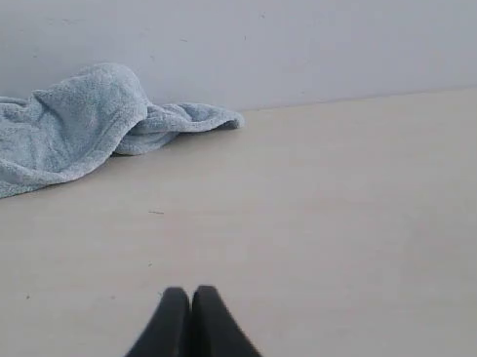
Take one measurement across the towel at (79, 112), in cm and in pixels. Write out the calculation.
Real size ≈ 12.1 cm
Edge pixels: (71, 77), (93, 171)
Size in the image = √((93 - 71)² + (171 - 77)²) = 97 px
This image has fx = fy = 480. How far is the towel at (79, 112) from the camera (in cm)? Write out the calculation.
Distance from the camera = focal length × real size / size in the image = 480 × 12.1 / 97 = 59.9 cm
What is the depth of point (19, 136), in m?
0.581
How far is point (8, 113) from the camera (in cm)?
59.7
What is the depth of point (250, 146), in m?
0.576
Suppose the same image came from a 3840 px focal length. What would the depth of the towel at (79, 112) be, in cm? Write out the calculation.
Distance from the camera = focal length × real size / size in the image = 3840 × 12.1 / 97 = 479.0 cm
